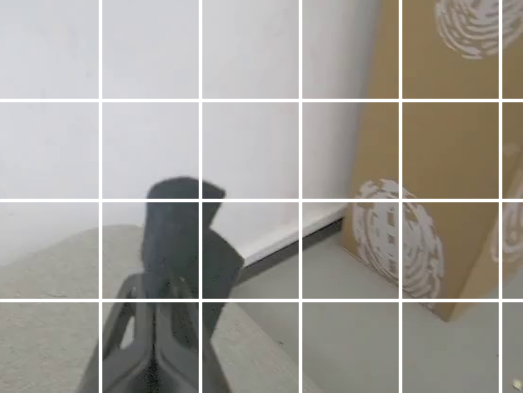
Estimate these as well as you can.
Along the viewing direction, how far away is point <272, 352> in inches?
15.9
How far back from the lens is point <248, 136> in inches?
29.2
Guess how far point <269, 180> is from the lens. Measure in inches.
32.3
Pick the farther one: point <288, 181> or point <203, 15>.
point <288, 181>
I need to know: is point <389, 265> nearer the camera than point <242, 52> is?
No.
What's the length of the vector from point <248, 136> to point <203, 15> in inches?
8.1
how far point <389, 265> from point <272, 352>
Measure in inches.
20.7
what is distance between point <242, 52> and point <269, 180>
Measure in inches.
9.3
